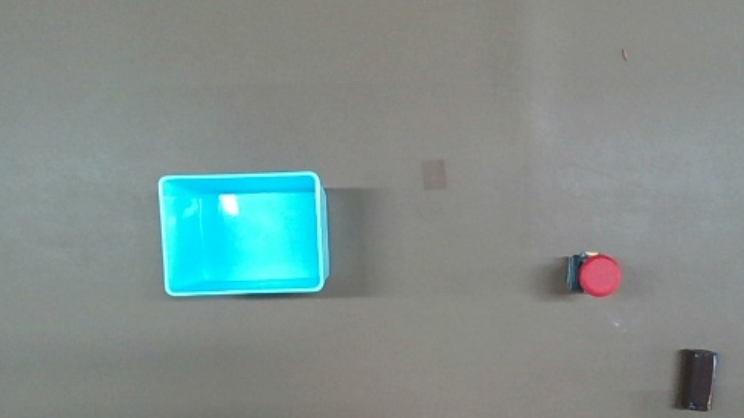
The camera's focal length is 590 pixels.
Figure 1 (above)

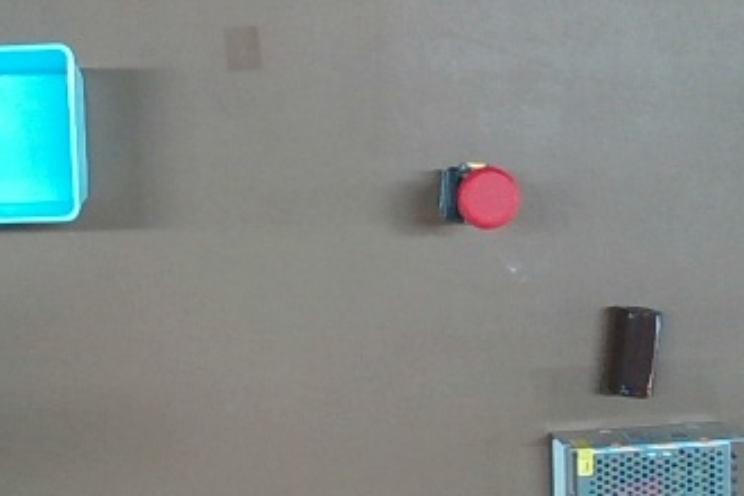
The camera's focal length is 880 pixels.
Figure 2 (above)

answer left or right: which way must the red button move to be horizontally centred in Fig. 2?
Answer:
Left
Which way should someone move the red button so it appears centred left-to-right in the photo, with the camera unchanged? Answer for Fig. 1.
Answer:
Left
